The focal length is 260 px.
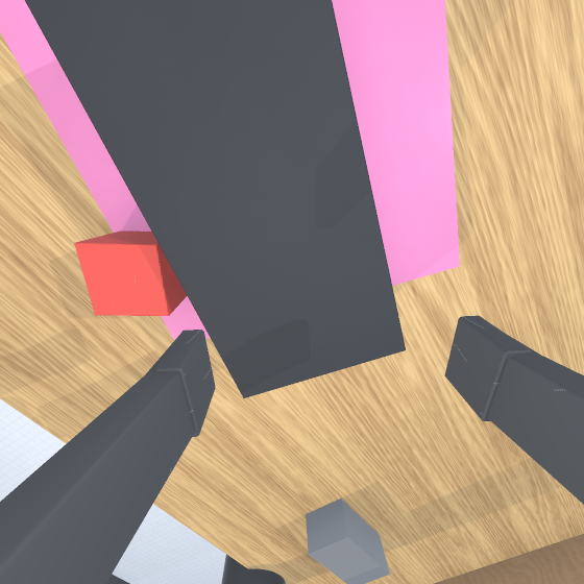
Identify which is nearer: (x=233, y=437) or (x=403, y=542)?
(x=233, y=437)

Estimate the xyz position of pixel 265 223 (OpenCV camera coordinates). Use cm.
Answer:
(-1.3, -3.2, 12.0)

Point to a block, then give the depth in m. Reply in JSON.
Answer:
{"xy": [128, 275], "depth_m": 0.141}

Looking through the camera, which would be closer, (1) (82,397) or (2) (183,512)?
(1) (82,397)

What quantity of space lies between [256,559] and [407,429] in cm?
27.9

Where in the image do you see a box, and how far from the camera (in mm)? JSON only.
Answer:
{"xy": [242, 171], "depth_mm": 112}

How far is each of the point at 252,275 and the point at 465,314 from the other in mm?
179

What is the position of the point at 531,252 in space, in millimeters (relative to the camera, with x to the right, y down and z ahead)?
(176, -29, 188)

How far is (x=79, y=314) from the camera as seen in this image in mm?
196

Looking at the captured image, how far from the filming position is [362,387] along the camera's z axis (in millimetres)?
231

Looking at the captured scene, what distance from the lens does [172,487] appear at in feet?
0.902

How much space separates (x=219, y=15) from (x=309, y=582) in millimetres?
577

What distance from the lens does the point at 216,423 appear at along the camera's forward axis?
24.2cm

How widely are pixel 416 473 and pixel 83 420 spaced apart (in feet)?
1.116

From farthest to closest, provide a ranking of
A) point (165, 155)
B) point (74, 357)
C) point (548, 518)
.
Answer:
point (548, 518) > point (74, 357) > point (165, 155)

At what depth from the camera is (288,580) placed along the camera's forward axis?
356 millimetres

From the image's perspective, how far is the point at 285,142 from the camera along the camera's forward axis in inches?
4.26

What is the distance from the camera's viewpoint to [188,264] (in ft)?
0.416

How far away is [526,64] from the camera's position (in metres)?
0.146
